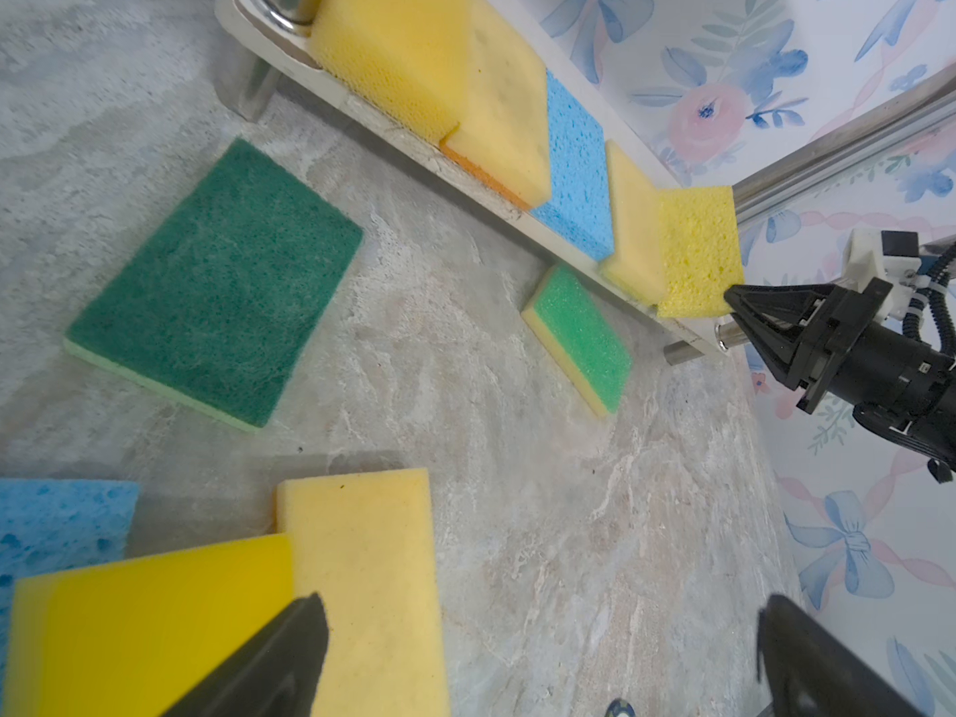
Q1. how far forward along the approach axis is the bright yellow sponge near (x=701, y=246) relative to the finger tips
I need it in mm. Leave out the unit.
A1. 342

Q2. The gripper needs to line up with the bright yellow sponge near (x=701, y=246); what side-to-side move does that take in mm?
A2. right by 149

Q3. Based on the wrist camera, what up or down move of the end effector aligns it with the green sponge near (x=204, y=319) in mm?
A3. up by 19

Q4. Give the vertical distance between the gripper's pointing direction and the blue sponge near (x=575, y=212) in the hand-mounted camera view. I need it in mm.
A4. up by 35

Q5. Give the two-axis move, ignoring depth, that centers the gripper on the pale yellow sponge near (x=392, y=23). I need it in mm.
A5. left by 65, up by 126

